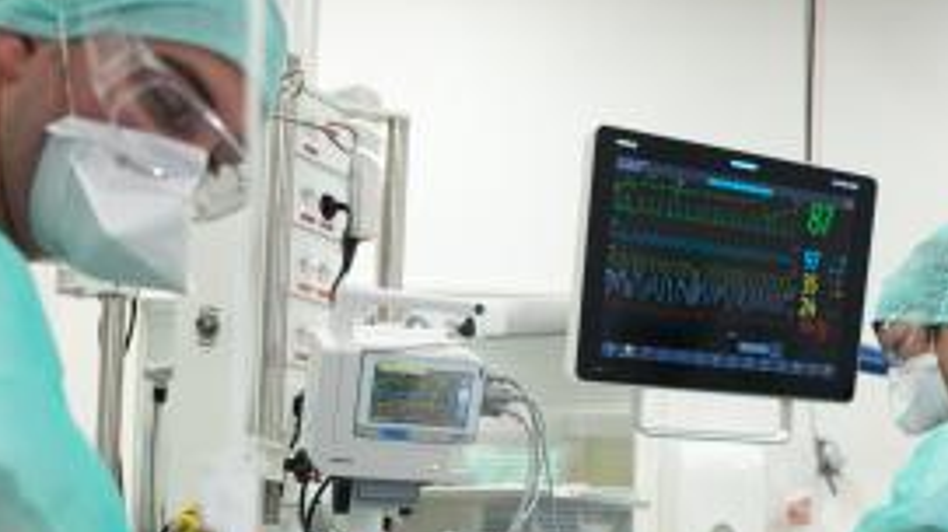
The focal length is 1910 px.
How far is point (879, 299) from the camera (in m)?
2.313
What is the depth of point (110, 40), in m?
1.368
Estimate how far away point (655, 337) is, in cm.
215.1
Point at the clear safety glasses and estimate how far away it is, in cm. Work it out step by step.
Pixel: (162, 117)
Endpoints: (89, 40), (243, 204)
Span in pixels = √((243 - 89)² + (204 - 40)²) = 225 px
Real span ≈ 16.3 cm
Distance from the camera = focal length · real span / span in pixels = 1910 · 16.3 / 225 = 138.4 cm
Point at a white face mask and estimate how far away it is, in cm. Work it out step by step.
Pixel: (117, 201)
Endpoints: (43, 145), (187, 260)
Span in pixels = √((187 - 43)² + (260 - 145)²) = 184 px
Real span ≈ 13.5 cm
Distance from the camera = focal length · real span / span in pixels = 1910 · 13.5 / 184 = 140.1 cm
